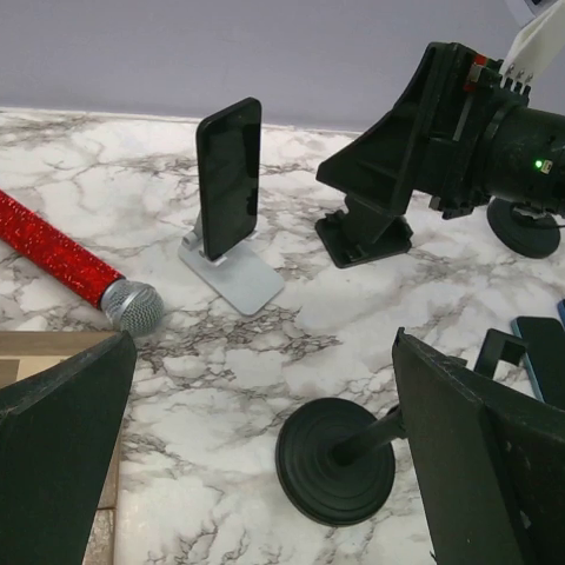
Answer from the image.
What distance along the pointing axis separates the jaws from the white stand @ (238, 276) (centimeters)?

24.6 centimeters

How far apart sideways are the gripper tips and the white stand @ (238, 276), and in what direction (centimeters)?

4.0 centimeters left

